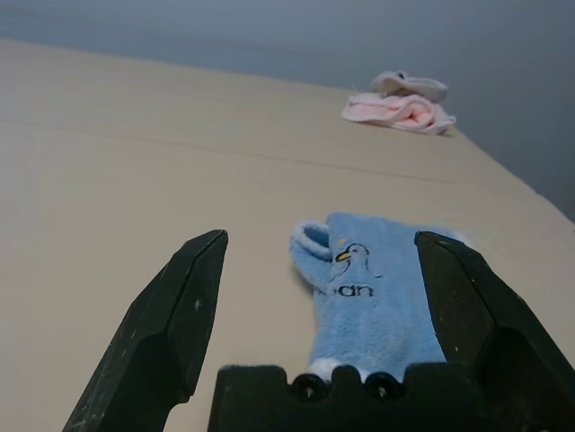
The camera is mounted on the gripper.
point 185,364 camera depth:
8 cm
point 324,201 to point 185,364 dist:
30 cm
line length point 338,135 to point 228,387:
56 cm
point 507,381 camera depth:
8 cm
